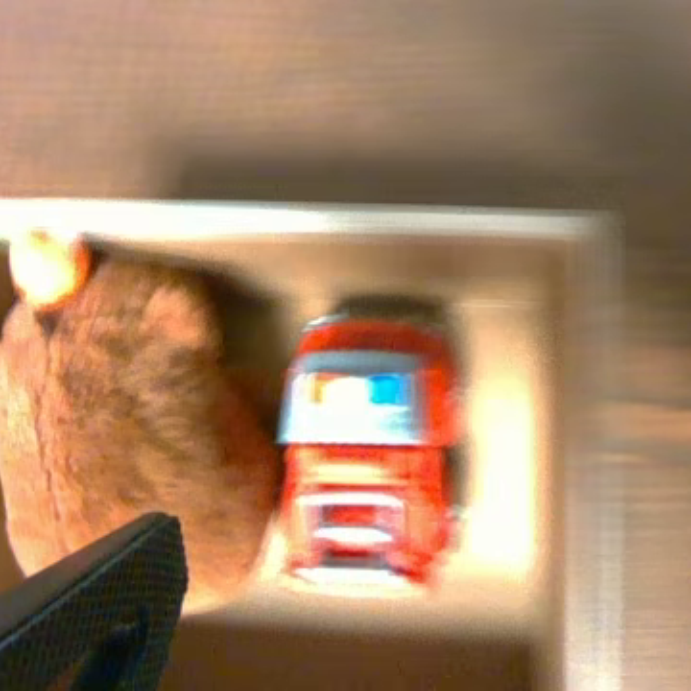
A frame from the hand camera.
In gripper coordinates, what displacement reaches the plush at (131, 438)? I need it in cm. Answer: 8 cm left, then 2 cm down, then 7 cm forward
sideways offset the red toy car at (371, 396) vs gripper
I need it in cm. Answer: 2 cm left
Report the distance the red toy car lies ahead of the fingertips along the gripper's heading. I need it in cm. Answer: 9 cm
